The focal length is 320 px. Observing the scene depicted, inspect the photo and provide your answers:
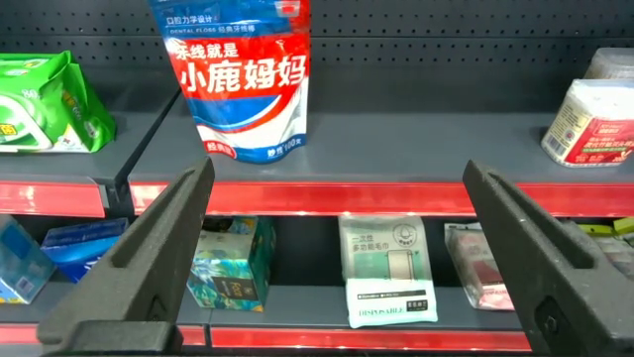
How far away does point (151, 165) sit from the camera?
41.3 centimetres

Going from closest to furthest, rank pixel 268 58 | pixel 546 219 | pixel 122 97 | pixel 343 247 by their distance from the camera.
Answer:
pixel 546 219, pixel 268 58, pixel 122 97, pixel 343 247

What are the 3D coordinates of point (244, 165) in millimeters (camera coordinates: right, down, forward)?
(-86, -22, 397)

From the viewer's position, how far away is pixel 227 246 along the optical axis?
22.61 inches

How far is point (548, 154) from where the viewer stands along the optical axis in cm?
40.2

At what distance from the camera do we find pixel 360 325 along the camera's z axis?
2.091ft

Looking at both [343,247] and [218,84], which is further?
[343,247]

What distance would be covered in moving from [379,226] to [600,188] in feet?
1.29

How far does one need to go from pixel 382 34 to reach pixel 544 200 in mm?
370

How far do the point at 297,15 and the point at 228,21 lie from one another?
0.229 feet

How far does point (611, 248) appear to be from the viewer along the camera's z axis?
2.452 feet

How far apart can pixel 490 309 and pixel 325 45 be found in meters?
0.63

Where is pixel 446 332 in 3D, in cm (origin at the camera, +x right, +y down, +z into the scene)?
(26.6, 30.3, 65.2)

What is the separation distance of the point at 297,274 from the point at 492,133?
1.667ft

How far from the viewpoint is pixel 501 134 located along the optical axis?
17.10 inches

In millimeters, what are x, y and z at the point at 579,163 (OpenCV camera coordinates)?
(311, -23, 378)

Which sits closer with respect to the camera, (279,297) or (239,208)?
(239,208)

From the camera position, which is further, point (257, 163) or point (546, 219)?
point (257, 163)

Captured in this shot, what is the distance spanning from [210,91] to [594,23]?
638 mm

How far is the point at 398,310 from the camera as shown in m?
0.64

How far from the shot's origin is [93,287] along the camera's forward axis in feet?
0.24

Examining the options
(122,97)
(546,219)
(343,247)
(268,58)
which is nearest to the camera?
(546,219)

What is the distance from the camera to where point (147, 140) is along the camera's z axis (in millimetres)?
470
